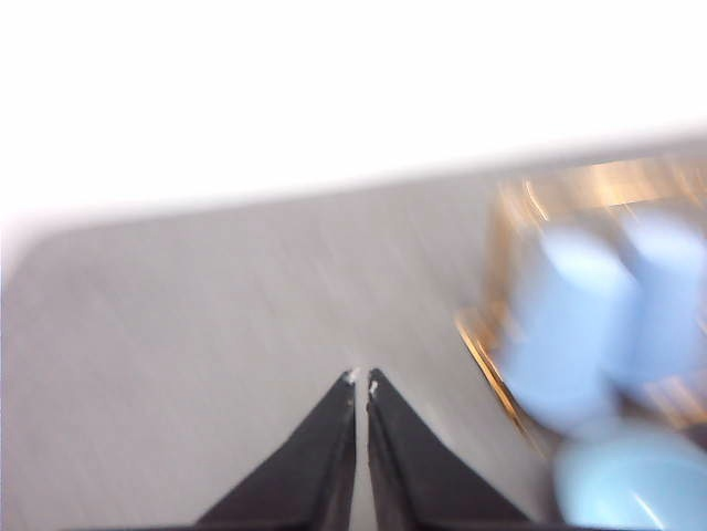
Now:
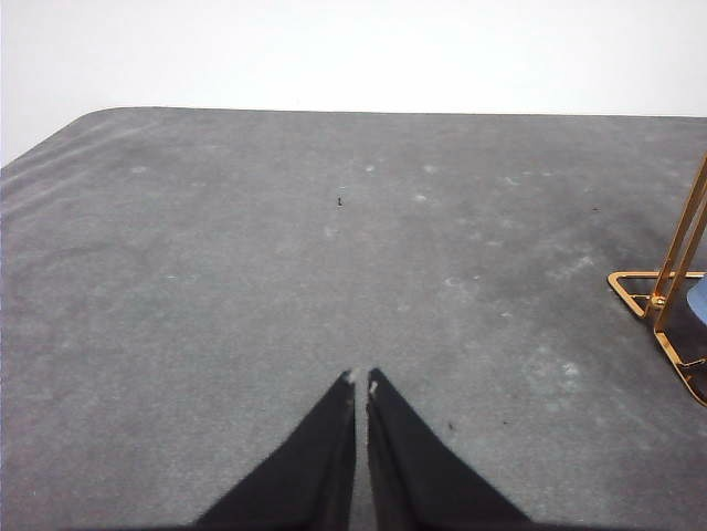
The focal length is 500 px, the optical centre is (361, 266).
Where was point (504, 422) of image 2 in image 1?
hidden
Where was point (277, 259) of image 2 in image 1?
[225, 369]
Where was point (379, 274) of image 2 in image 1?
[304, 368]
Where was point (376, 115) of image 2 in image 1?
[284, 196]
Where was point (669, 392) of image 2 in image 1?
[503, 428]
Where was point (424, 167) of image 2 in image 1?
[329, 251]
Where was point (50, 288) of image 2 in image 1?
[50, 434]
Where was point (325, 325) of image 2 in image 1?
[270, 423]
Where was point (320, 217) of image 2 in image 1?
[252, 320]
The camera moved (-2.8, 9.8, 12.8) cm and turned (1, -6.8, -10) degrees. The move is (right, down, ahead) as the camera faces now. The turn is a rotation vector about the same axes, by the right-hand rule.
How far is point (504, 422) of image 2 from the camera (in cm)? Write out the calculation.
Same point in image 1: hidden, so can't triangulate
Depth by eye ≈ 26.3 cm
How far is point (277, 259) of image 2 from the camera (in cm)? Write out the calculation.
Same point in image 1: (225, 369)
Lens distortion: small
Corrected for the turn = (225, 369) rotated by (-1, 6.8, 10) degrees = (270, 356)
Shift in y = 356 - 259 = 97 px
Pixels from centre = 356 - 266 = 90 px
Depth = (focal length · move down - pixels from centre · move ahead) / shift = (500 · 9.8 - 90 · 12.8) / 97 = (4900 - 1152) / 97 = 3748 / 97 = 38.6 cm
